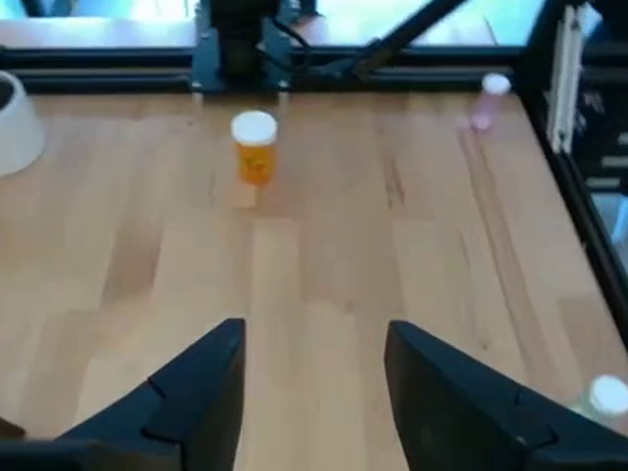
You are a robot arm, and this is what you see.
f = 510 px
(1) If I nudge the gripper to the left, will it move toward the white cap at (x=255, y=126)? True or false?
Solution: True
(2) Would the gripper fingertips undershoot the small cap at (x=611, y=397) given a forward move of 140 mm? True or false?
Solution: True
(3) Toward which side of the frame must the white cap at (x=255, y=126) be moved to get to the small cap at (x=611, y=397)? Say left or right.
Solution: Right
